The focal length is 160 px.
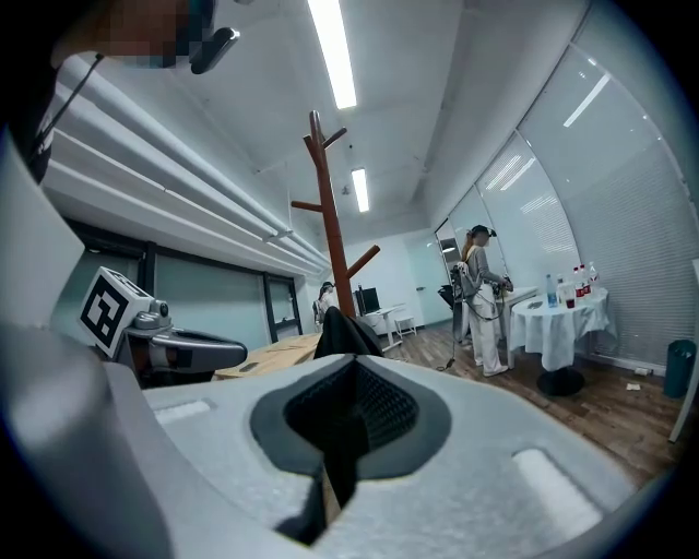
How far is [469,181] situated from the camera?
219.8 centimetres

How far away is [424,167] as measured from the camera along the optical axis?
3068mm

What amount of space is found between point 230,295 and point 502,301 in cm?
320.9

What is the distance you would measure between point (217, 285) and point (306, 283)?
197.8 centimetres

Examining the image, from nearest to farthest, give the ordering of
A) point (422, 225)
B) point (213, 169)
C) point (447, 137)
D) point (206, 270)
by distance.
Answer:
point (213, 169), point (206, 270), point (447, 137), point (422, 225)

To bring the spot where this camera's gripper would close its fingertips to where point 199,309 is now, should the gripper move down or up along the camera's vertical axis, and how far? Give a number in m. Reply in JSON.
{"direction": "down", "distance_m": 0.322}

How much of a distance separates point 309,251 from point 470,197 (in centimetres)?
295.9

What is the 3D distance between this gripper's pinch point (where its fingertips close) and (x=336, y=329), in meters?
0.144

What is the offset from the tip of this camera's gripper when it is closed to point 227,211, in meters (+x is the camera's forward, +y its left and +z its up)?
(1.123, 1.113, 0.622)

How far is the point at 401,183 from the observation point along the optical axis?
3560 millimetres

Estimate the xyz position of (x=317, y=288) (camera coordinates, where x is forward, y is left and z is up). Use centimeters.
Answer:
(411.4, 88.8, -36.1)

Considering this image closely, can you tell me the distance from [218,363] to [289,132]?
2698 mm

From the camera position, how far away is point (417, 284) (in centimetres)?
410.7

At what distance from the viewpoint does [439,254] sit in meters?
4.097

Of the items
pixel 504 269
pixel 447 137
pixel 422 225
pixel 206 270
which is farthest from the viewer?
pixel 422 225

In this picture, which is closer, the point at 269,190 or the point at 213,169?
the point at 213,169

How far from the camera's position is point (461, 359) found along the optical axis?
1.871 m

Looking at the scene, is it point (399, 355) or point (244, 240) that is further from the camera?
point (399, 355)

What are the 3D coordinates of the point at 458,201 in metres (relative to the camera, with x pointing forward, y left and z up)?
(2.682, -2.007, 1.389)

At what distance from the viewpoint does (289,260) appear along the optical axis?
2.885 m

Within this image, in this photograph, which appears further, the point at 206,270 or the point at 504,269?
the point at 504,269

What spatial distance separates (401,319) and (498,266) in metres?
2.386

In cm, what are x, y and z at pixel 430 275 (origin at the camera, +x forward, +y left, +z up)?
(407.3, -204.4, -3.0)

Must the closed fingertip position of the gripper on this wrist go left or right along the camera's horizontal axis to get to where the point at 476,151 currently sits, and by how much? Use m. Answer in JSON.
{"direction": "right", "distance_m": 1.840}

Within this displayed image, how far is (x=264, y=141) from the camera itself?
177.0 centimetres

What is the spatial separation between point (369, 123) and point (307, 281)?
3.179 meters

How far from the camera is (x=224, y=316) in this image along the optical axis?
1.700 metres
